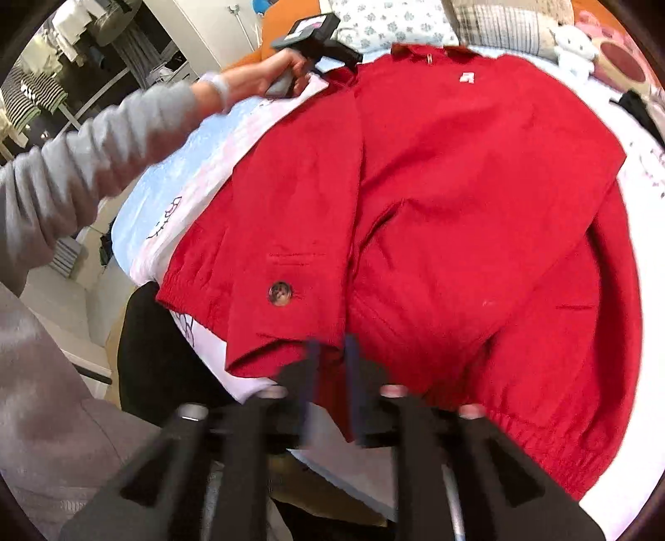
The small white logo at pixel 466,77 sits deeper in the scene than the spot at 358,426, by 8.4 in.
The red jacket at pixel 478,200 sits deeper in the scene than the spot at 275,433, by 4.1 in.
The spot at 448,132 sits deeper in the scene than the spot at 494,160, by 1.5 in.
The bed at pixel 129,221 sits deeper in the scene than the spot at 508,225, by 18.4 in.
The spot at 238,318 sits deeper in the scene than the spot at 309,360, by 3.6 in.
